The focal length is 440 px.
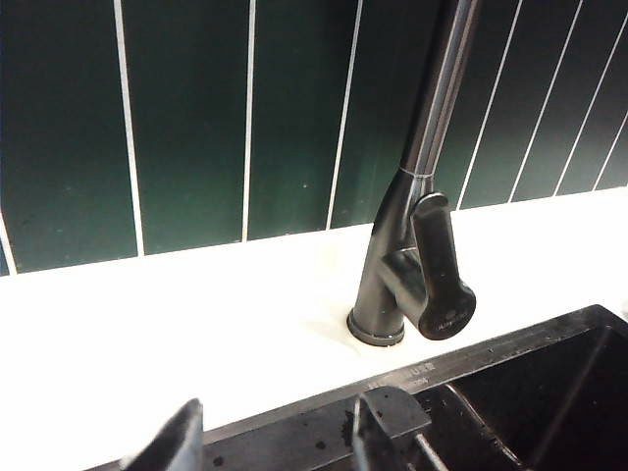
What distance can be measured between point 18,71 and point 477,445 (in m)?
0.45

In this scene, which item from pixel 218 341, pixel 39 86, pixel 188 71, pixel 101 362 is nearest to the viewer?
pixel 39 86

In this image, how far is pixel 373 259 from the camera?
1.103ft

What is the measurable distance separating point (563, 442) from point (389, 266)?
311 mm

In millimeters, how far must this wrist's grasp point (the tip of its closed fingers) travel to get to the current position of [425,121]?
228

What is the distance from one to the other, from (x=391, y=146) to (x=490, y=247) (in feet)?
0.64

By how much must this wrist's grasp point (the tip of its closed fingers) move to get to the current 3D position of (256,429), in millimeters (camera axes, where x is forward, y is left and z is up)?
(180, 31, -80)

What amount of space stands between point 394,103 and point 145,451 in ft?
1.10

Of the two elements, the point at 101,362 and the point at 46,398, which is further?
the point at 101,362

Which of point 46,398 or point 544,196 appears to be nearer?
point 46,398

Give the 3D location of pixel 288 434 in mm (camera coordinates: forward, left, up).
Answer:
(274, 20, -121)

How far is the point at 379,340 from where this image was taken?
359mm

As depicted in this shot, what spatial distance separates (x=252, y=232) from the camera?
1.204ft

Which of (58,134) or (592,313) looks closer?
(58,134)

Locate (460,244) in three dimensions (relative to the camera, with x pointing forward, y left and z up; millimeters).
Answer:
(475, -147, -9)

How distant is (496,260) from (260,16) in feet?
1.17

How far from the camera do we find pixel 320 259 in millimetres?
402

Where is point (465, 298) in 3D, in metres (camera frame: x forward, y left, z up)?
(0.282, -0.090, -0.039)

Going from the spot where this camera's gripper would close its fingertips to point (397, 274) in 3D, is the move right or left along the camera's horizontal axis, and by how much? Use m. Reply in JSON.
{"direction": "right", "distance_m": 0.062}

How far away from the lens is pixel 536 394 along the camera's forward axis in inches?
16.34

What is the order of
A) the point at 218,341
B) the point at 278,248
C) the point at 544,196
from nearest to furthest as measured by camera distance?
1. the point at 218,341
2. the point at 278,248
3. the point at 544,196

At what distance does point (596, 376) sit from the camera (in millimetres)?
426

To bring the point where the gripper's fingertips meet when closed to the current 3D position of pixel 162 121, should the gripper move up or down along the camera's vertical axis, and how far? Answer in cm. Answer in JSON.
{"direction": "up", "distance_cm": 11.3}

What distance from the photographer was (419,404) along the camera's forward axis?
306mm

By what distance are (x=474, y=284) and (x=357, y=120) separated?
0.21m

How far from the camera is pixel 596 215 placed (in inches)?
22.37

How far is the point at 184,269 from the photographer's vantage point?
1.144 ft
